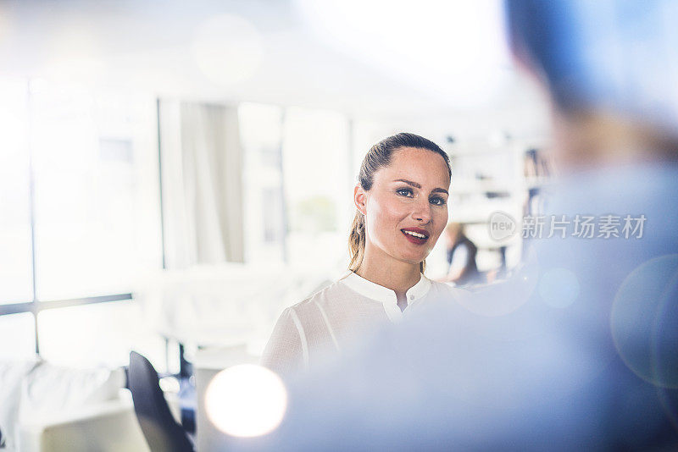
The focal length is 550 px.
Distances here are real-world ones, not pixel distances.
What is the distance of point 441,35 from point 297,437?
11.1 ft

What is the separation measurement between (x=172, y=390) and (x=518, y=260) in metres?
3.12

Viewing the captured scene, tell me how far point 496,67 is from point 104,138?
3.48 m

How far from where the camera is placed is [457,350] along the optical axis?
641 millimetres

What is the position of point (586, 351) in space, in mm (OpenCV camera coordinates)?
(297, 151, 661)

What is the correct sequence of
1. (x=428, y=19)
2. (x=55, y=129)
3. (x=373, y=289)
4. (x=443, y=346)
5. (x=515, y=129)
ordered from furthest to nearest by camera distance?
(x=515, y=129) > (x=55, y=129) > (x=428, y=19) > (x=373, y=289) > (x=443, y=346)

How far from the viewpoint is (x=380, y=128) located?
6.80m

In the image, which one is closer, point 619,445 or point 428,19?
point 619,445

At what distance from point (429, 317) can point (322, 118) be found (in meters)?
6.17

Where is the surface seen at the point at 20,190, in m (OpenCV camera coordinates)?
(-2.60, -0.29, 4.52)

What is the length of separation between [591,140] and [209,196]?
5.01 metres

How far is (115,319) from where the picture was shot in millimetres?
4836

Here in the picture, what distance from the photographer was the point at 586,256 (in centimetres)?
65

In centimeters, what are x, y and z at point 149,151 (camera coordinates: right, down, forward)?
(-178, -70, 518)

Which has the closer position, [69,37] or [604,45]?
[604,45]

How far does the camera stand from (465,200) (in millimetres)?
5984

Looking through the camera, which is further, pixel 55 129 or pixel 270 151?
pixel 270 151

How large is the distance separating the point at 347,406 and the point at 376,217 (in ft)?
0.97

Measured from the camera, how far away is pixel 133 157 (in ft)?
16.9

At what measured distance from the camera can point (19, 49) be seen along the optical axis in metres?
3.54

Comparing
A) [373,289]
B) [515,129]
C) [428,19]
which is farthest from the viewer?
[515,129]

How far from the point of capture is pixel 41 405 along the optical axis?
7.17ft

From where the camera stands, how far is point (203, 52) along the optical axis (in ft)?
12.4
